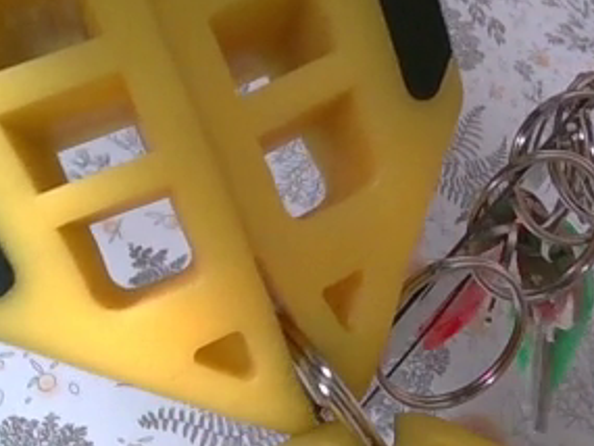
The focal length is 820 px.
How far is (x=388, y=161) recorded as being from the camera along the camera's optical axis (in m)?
0.084

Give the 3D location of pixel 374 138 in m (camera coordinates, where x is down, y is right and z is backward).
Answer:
(-0.009, 0.008, -0.083)

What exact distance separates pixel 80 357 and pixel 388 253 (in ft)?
0.107

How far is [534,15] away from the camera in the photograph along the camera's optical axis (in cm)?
67.3

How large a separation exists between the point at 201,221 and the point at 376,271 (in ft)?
0.068

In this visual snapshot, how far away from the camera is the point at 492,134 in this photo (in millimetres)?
587

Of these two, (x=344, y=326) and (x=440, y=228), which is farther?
(x=440, y=228)

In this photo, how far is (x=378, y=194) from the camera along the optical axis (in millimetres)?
85

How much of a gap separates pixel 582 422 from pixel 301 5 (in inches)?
17.75

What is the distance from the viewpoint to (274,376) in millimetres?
85

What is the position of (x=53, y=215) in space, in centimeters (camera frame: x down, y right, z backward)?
(-0.1, -2.2, -7.5)

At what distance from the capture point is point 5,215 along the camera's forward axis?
7.5 cm

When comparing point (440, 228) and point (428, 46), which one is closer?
point (428, 46)

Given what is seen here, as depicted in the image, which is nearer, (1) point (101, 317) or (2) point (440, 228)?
(1) point (101, 317)

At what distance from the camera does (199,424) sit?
16.91 inches

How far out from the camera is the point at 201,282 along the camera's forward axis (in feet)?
0.262

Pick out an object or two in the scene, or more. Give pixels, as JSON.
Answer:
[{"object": "keyring", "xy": [338, 405]}, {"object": "keys", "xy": [526, 321]}]

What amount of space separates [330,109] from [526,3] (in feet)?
2.146
